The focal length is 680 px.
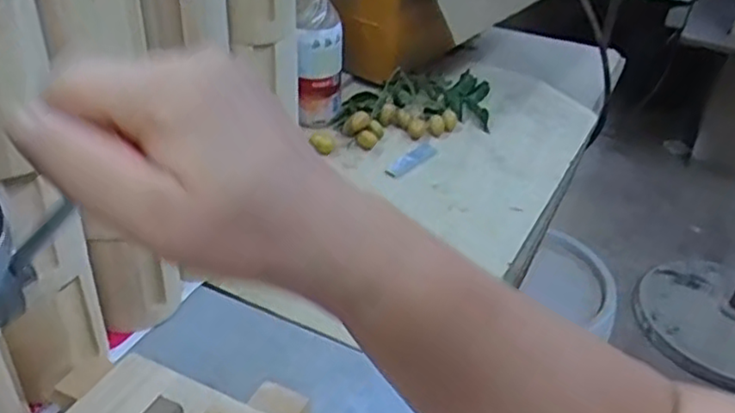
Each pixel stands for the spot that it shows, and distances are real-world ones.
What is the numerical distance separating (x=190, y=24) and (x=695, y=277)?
153.3cm

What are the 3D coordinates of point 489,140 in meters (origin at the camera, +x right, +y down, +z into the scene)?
(0.146, -0.079, 0.821)

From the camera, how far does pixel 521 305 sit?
0.269 metres

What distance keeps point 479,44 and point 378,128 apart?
313mm

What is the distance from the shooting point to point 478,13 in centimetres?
103.6

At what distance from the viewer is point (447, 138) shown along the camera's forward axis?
32.46 inches

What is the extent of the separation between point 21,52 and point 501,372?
0.297 m

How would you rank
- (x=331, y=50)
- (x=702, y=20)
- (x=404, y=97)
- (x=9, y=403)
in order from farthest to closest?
(x=702, y=20) → (x=404, y=97) → (x=331, y=50) → (x=9, y=403)

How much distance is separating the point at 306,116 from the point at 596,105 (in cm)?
37.7

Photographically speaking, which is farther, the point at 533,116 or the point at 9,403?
the point at 533,116

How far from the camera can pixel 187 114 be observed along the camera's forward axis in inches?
7.80

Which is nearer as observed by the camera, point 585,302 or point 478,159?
point 478,159

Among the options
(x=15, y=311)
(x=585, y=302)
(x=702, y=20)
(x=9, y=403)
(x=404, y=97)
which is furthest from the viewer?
(x=702, y=20)

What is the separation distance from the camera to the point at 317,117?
826mm

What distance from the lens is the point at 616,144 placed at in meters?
2.106

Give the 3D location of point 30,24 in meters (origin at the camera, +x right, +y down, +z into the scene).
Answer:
(-0.182, -0.099, 0.371)

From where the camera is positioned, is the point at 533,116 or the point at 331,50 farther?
the point at 533,116

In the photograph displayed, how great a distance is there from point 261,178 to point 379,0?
0.693 metres

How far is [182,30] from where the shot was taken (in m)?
0.485

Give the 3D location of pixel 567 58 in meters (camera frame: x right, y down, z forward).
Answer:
(0.284, -0.211, 0.971)

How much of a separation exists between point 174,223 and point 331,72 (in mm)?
624

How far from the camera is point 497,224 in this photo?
71.3cm

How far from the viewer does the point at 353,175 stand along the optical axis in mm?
747
